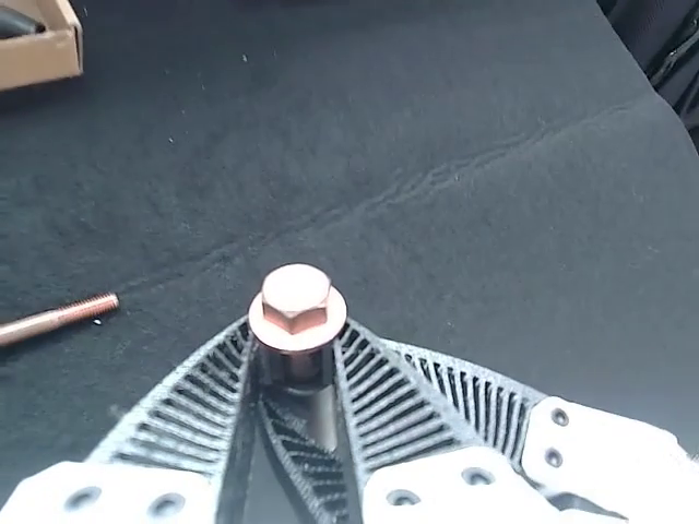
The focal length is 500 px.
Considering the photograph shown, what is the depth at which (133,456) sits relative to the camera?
0.082m

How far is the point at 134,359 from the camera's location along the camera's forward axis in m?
0.254

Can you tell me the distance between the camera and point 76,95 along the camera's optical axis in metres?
0.282

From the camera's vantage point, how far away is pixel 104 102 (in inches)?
11.29

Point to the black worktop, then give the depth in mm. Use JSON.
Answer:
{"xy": [437, 164], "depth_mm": 356}

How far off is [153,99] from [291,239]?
0.382 feet

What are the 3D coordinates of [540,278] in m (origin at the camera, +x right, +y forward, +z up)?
(0.143, 0.356, -0.018)

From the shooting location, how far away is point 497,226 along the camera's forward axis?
14.10 inches

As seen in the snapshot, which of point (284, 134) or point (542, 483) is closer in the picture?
point (542, 483)

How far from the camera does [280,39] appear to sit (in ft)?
1.113

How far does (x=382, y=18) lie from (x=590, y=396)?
1.020 feet

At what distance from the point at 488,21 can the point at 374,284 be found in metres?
0.257

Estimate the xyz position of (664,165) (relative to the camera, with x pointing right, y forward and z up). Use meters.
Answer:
(0.283, 0.435, 0.077)

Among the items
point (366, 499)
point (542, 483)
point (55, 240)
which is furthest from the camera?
point (55, 240)

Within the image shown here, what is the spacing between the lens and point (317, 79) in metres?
0.341

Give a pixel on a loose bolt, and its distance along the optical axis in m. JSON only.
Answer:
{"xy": [60, 319], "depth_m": 0.239}

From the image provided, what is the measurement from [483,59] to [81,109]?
296 millimetres

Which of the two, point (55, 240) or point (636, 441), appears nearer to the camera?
point (636, 441)

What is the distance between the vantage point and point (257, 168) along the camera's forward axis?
0.308 metres
